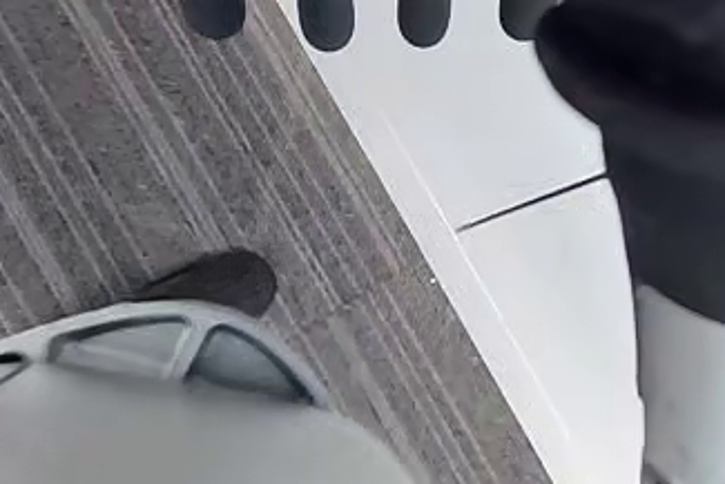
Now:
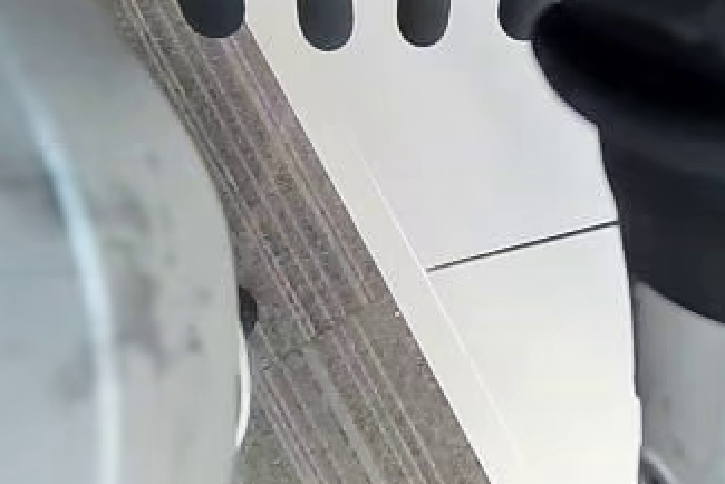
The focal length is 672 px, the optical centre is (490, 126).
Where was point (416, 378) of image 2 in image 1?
[455, 350]
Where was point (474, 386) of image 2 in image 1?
[518, 362]
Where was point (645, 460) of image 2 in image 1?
on the gripper
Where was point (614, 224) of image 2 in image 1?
hidden
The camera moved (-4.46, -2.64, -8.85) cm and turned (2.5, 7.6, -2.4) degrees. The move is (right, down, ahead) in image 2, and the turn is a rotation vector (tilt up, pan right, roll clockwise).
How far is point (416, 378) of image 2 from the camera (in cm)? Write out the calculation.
Match in image 1: (455, 350)
Lens distortion: small
With the camera's turn undone = (455, 350) rotated by (-2.5, -7.6, 2.4) degrees = (353, 384)
Parallax in x = 353 - 416 = -63 px
Pixels from centre = 353 - 490 = -137 px
Depth = (focal length * move right - pixels from centre * move ahead) / parallax = (672 * (-4.46) - (-137) * (-8.85)) / (-63) = (-2997.12 - 1212.45) / (-63) = -4209.57 / (-63) = 66.8 cm
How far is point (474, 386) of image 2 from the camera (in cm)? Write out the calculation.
Match in image 1: (518, 362)
Lens distortion: small
With the camera's turn undone = (518, 362) rotated by (-2.5, -7.6, 2.4) degrees = (418, 396)
Parallax in x = 418 - 474 = -56 px
Pixels from centre = 418 - 490 = -72 px
Depth = (focal length * move right - pixels from centre * move ahead) / parallax = (672 * (-4.46) - (-72) * (-8.85)) / (-56) = (-2997.12 - 637.2) / (-56) = -3634.32 / (-56) = 64.9 cm
